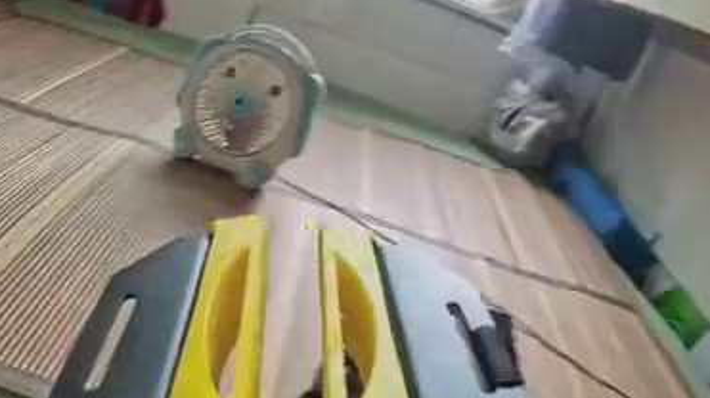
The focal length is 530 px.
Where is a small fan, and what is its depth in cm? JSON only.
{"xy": [249, 98], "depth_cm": 121.0}
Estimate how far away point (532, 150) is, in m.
2.004
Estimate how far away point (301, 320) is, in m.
0.907
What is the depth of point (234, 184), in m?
1.241
